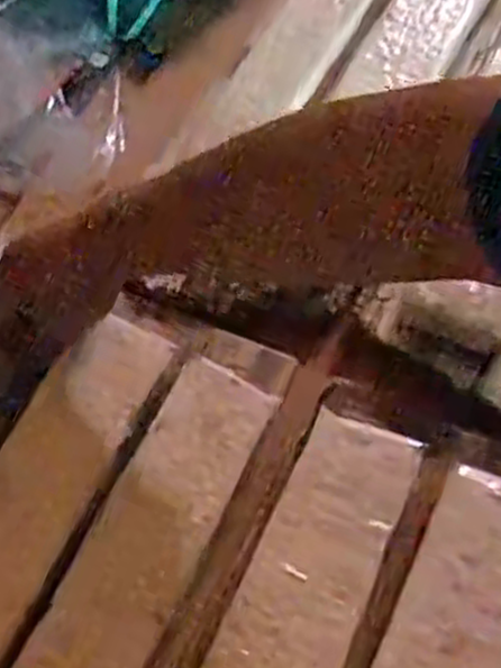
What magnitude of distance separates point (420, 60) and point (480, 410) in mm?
293

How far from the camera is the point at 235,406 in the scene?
56.4cm

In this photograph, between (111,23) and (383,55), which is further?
(111,23)

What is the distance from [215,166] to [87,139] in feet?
1.037

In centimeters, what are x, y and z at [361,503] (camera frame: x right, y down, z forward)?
(6.1, 9.6, 52.7)

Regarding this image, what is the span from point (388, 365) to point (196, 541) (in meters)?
0.188

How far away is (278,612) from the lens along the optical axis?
489 millimetres

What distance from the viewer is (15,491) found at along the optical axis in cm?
52.8

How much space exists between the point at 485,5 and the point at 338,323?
13.31 inches

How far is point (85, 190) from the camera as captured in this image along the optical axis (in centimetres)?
75.6

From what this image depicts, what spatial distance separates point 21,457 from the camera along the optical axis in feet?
1.758

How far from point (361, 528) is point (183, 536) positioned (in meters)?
0.101

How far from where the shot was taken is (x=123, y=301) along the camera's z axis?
2.113 feet

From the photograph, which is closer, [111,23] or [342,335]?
[342,335]

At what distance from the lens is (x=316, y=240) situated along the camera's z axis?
0.487m

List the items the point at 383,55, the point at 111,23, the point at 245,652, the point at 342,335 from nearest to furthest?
the point at 245,652
the point at 342,335
the point at 383,55
the point at 111,23

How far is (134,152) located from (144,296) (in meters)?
0.177

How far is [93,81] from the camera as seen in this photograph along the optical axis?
763mm

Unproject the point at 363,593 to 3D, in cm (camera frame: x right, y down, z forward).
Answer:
(5.8, 13.8, 49.6)

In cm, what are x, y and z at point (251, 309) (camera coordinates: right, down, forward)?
(-0.1, -1.8, 63.0)

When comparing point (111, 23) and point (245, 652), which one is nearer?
point (245, 652)

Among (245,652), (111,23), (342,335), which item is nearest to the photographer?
(245,652)

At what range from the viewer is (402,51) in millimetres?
715
